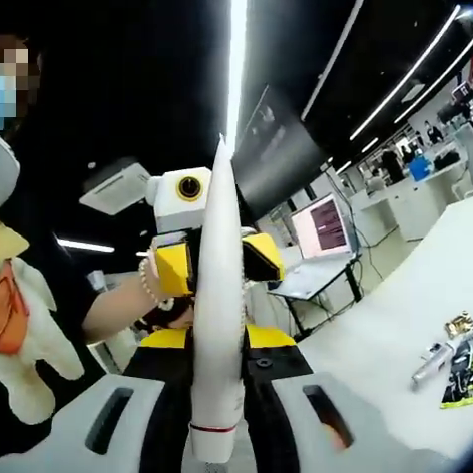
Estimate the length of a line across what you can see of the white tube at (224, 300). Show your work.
Actual span ≈ 2.1 cm
Opposite edges: (197, 300), (242, 301)
Span in the image = √((242 - 197)² + (301 - 300)²) = 45 px
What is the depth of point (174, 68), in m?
1.584
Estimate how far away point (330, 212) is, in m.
0.708
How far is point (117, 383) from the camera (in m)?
0.052
